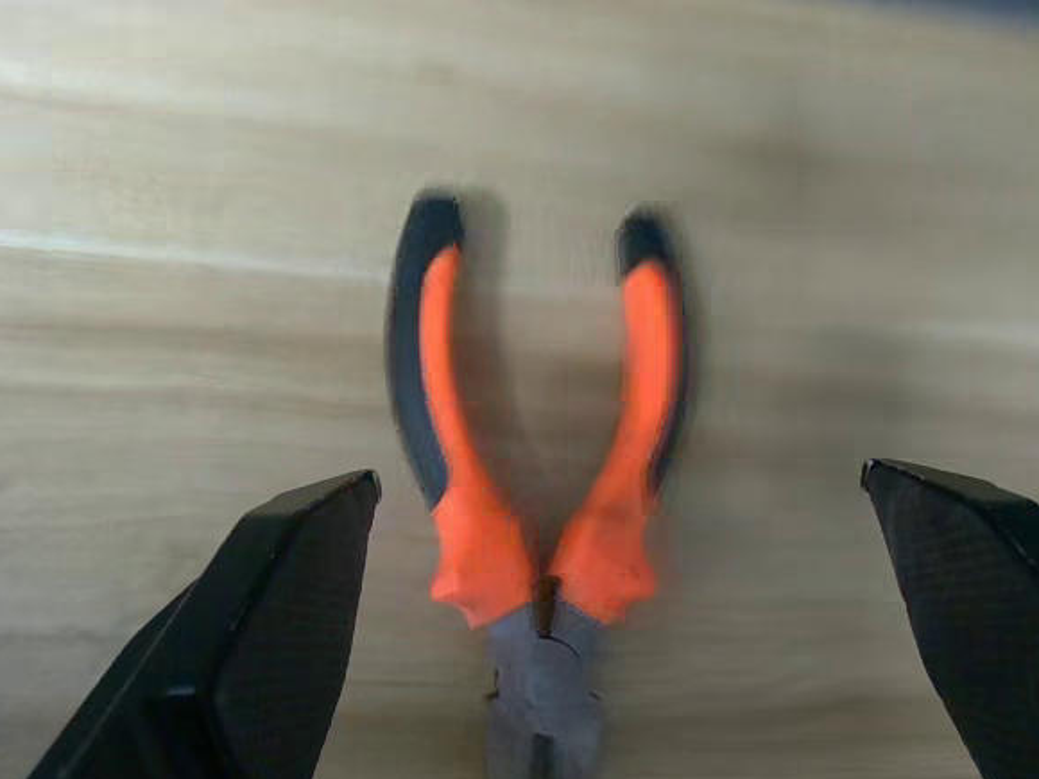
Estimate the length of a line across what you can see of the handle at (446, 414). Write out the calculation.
Real size ~ 8.9 cm
Edge pixels: (406, 217), (490, 622)
Size in pixels = sqrt((490 - 406)**2 + (622 - 217)**2) = 414 px
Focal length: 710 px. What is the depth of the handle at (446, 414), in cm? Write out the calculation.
Distance = focal length * real size / size in pixels = 710 * 8.9 / 414 = 15.3 cm
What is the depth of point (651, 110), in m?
0.18
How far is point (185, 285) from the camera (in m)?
0.16
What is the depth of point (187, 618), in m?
0.07
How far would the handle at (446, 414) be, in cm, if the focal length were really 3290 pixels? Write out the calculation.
Distance = focal length * real size / size in pixels = 3290 * 8.9 / 414 = 70.7 cm
